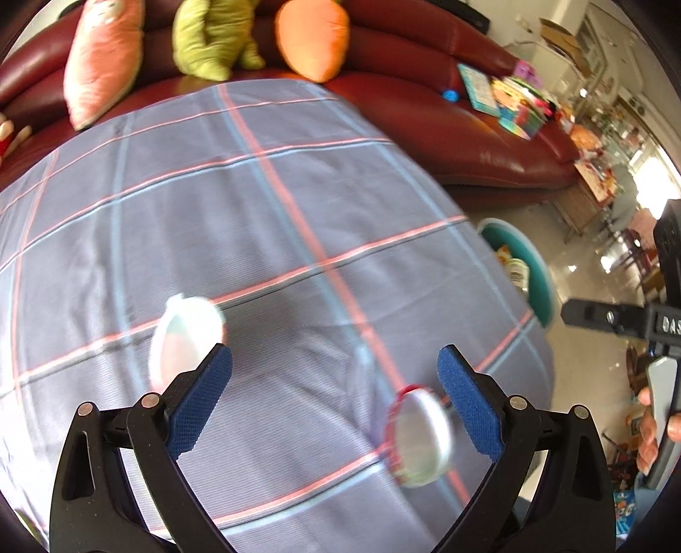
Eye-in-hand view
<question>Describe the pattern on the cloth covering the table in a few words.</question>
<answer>plaid with red and light blue lines</answer>
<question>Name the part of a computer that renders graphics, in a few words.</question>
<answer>the graphics card (GPU)</answer>
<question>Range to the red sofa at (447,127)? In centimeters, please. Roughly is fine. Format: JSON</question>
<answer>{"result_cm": 62}</answer>
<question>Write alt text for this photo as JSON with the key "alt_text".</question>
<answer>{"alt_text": "A gripper with blue pads reaches over a cloth-covered table holding two small pale objects, with a dark red sofa and plush cushions behind it."}</answer>
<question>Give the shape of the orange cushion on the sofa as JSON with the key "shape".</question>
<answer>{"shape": "rounded oval"}</answer>
